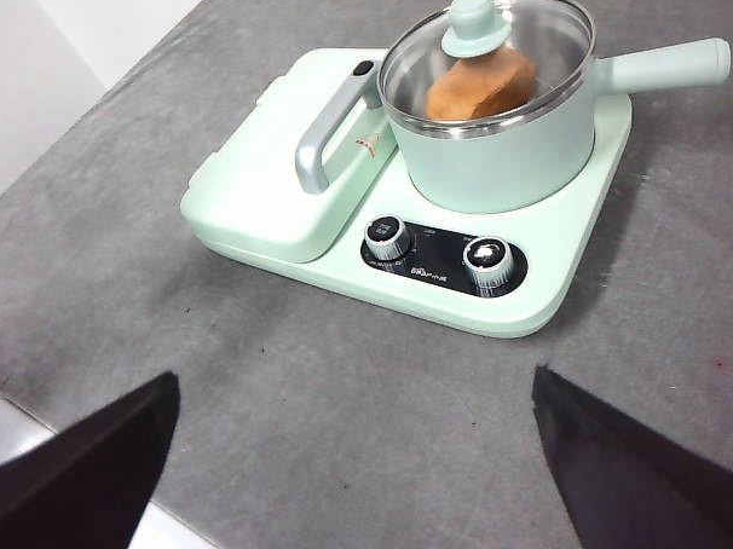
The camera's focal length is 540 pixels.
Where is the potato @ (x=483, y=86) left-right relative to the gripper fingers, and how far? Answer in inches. Right 4 in
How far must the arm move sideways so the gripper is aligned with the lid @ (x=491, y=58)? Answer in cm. Right 10 cm
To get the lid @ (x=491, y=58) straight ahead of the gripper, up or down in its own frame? Up
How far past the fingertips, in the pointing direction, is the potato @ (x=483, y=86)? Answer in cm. About 31 cm
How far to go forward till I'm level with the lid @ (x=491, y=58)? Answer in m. About 0.32 m
